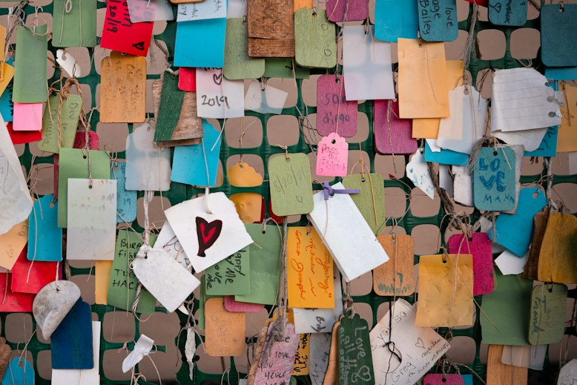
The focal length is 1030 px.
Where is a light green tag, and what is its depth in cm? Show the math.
Position in the image: (30, 65)
Opposite edges: (29, 102), (31, 30)
Span in the image = sqrt((31 - 29)^2 + (102 - 30)^2) = 72 px
Actual span ≈ 7.4 cm
Depth = focal length * actual span / span in the image = 1030 * 7.4 / 72 = 105.9 cm
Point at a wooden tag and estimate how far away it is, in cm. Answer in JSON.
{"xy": [270, 22], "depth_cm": 102.1}
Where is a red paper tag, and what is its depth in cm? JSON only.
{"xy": [123, 24], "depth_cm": 102.9}
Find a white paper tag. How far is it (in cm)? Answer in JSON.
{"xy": [398, 357], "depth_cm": 104.7}
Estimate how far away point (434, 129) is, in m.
1.028
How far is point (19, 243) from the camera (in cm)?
105.3
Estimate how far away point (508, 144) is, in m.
1.027
